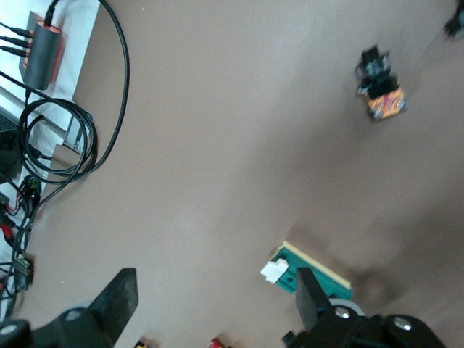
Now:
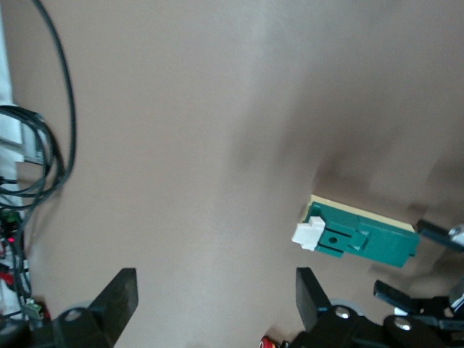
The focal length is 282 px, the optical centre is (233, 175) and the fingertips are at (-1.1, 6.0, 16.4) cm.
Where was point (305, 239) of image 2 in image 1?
[269, 274]
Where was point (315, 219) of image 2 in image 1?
[282, 261]
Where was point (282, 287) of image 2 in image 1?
[240, 303]
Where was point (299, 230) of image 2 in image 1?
[268, 266]
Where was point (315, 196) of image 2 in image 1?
[286, 243]
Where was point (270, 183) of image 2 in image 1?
[256, 221]
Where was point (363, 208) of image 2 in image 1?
[319, 261]
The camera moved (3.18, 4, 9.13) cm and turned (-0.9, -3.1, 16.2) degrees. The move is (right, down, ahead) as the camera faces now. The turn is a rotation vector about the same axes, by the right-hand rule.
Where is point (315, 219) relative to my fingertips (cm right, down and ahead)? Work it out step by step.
Same point in image 1: (282, 261)
Lens distortion: small
With the camera's turn undone = (282, 261) rotated by (0.9, 3.1, -16.2) degrees = (319, 238)
Shift in y = 238 − 219 = 19 px
Pixels from centre = 238 − 175 = 63 px
Depth = (focal length × move down − pixels from centre × move ahead) ÷ shift = (282 × 4 − 63 × 9.13) ÷ 19 = (1128 − 575.19) ÷ 19 = 552.81 ÷ 19 = 29.1 cm
Right of the camera = (x − centre x) × depth ÷ focal length = (315 − 233) × 29.1 ÷ 282 = 8.5 cm
Down from the camera = (y − centre y) × depth ÷ focal length = (219 − 175) × 29.1 ÷ 282 = 4.5 cm
From the fingertips = (right, down, depth) − fingertips = (8.5, 4.5, 29.1) − (-1.1, 6.0, 16.4) = (9.6, -1.5, 12.7) cm
Is that point where the fingertips would close? no
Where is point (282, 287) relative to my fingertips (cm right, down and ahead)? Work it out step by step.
Same point in image 1: (240, 303)
Lens distortion: small
With the camera's turn undone = (240, 303) rotated by (0.9, 3.1, -16.2) degrees = (290, 289)
Shift in x = 290 − 282 = 8 px, too small to triangulate
Depth by eye ≈ 39.0 cm
Right of the camera ≈ 6.8 cm
Down from the camera ≈ 15.7 cm
From the fingertips = (right, down, depth) − fingertips = (6.8, 15.7, 39.0) − (-1.1, 6.0, 16.4) = (7.9, 9.7, 22.6) cm
Is that point where the fingertips would close? no
